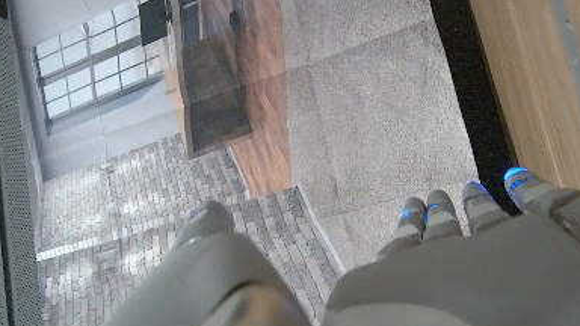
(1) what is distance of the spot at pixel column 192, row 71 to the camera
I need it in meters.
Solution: It's 0.604 m away.
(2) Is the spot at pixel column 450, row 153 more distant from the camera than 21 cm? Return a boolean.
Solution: True
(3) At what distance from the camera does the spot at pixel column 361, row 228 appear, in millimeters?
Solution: Somewhere near 472 mm.
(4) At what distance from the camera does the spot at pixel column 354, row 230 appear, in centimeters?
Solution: It's about 47.6 cm away.
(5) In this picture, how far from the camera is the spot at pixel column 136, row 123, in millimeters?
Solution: 646 mm or so.
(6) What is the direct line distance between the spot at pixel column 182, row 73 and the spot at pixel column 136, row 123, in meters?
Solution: About 0.118 m apart.
